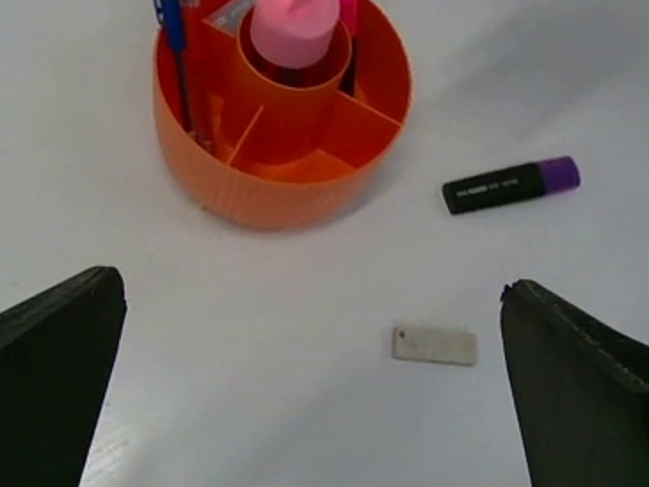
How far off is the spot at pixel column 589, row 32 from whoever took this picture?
In camera coordinates, the spot at pixel column 589, row 32 has a depth of 57.7cm.
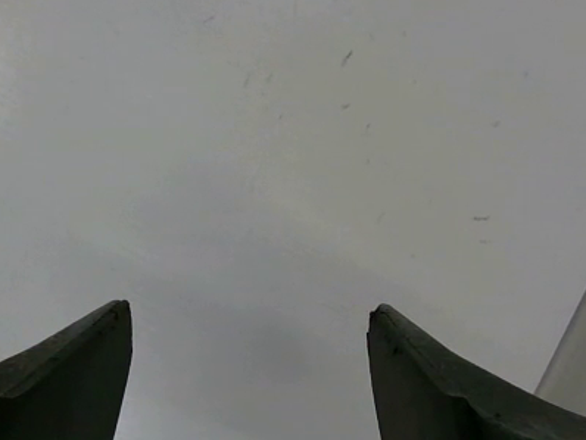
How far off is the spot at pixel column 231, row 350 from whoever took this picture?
In camera coordinates, the spot at pixel column 231, row 350 has a depth of 34.7cm.
